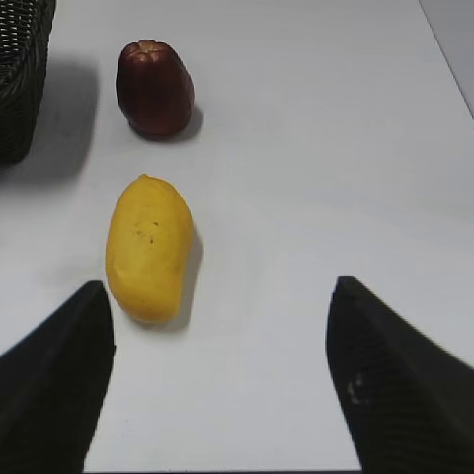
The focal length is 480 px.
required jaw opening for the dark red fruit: 75 mm
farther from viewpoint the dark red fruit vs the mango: the dark red fruit
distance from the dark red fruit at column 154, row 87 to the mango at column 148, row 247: 175 mm
